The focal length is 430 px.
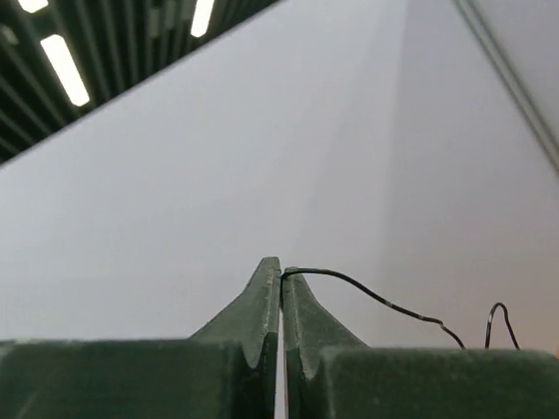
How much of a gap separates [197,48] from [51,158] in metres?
3.541

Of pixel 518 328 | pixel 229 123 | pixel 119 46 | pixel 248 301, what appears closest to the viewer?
pixel 248 301

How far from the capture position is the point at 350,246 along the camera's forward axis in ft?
2.629

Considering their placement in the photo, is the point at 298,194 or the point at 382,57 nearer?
the point at 298,194

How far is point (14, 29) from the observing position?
89.87 inches

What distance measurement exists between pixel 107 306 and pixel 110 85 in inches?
126.01

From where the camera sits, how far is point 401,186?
0.843m

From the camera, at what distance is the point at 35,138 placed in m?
3.380

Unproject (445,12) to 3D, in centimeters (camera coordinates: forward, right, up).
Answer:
(90.6, 35.0, 41.5)

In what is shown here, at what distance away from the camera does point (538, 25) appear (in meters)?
0.832

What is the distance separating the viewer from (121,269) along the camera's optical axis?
684 mm

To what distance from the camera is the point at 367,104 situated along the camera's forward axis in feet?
2.742

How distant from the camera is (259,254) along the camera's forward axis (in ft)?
2.460

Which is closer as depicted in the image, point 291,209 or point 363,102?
point 291,209

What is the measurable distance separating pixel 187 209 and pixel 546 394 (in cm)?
71.1

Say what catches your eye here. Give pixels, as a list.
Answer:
- black cable [391,305]

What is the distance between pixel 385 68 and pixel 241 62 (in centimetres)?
29.1

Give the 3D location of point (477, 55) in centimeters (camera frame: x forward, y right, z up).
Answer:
(92.3, 42.6, 33.1)
